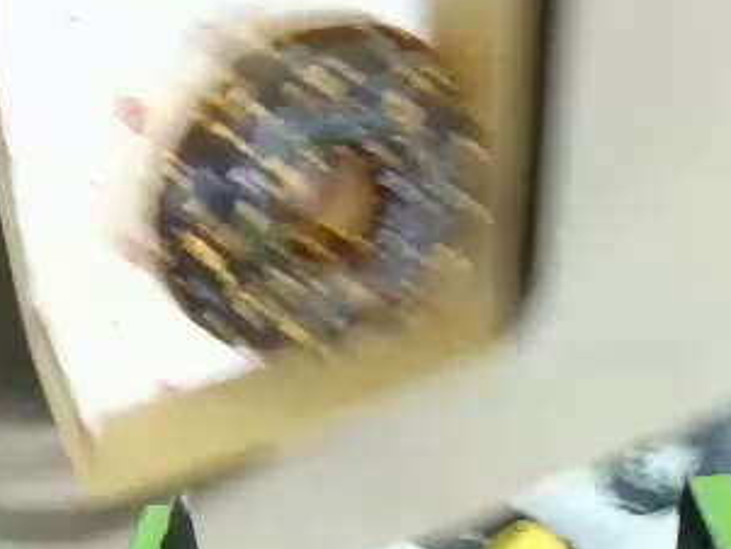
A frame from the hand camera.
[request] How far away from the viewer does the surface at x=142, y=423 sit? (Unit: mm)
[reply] 241 mm.
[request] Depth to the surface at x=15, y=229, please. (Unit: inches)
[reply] 7.4 in.
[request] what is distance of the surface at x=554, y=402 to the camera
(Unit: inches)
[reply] 14.0 in.
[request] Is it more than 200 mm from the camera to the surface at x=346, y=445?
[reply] Yes.
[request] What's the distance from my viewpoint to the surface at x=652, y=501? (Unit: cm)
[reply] 68.4 cm.
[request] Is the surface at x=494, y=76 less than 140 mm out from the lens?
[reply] No.
